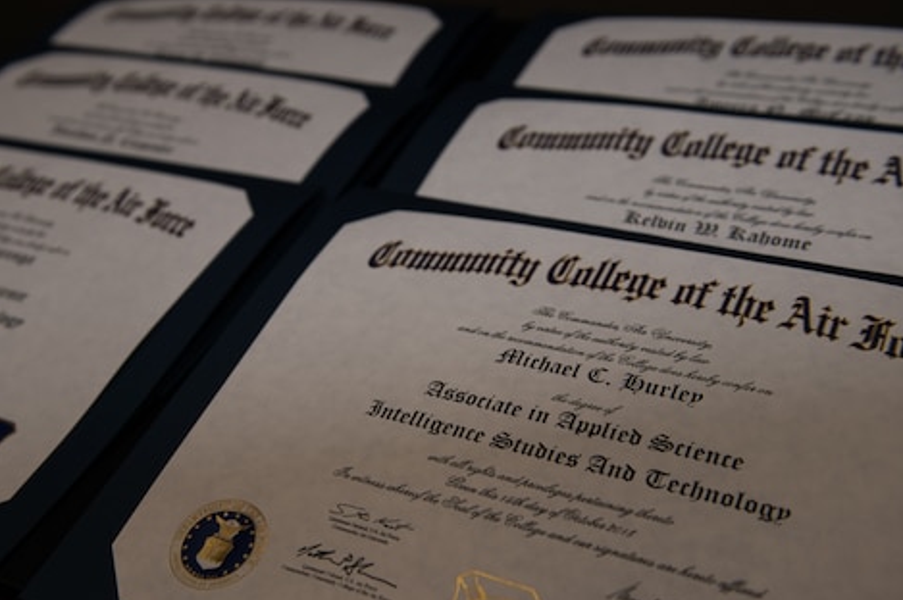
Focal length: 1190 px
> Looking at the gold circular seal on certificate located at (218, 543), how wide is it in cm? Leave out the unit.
4.1
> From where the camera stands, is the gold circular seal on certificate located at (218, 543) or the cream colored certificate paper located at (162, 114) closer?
gold circular seal on certificate
